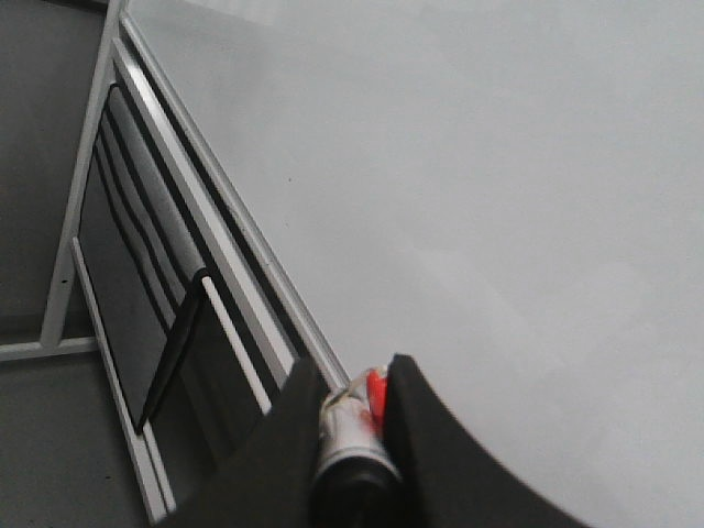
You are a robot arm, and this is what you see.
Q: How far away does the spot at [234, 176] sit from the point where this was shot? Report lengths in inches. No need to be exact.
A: 20 in
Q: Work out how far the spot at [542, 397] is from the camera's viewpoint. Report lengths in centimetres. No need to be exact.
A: 26 cm
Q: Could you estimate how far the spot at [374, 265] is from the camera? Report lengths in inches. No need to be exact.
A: 14 in
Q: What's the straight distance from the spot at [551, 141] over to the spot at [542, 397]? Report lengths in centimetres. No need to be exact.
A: 12 cm
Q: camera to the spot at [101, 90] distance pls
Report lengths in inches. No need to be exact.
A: 32 in
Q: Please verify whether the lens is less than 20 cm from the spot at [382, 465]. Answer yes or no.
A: Yes
